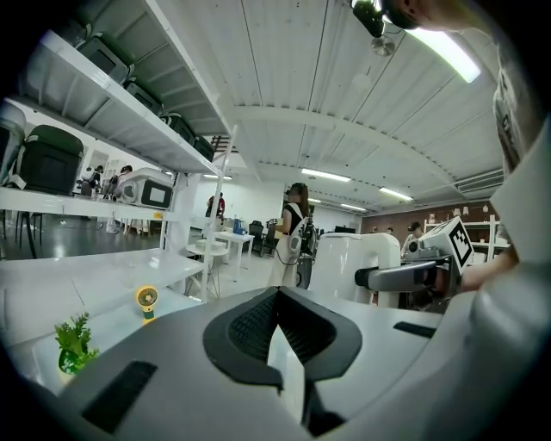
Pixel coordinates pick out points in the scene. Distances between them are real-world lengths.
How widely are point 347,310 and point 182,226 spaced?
5.305 feet

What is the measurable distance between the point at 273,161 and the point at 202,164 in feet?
10.39

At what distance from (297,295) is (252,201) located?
15.341 ft

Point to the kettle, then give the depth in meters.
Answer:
[353, 263], 0.198 meters

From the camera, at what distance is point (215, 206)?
1118 mm

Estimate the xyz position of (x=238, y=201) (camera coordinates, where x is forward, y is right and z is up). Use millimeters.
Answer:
(4651, -1339, 721)

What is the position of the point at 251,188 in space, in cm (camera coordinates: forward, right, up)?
(463.8, -86.1, 122.6)

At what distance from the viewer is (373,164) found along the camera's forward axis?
8.441ft

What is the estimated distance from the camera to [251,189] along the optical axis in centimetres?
463.5

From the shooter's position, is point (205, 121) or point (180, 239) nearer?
point (205, 121)

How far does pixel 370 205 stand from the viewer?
15.173 feet

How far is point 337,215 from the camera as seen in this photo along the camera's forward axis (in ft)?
15.43

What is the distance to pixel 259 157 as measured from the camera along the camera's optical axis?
3530 mm

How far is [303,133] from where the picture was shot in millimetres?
2262

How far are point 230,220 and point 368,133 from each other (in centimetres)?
443.9

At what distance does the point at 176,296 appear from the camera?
49.1 cm

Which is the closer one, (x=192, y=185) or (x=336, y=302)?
(x=336, y=302)

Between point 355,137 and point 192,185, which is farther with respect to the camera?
point 355,137
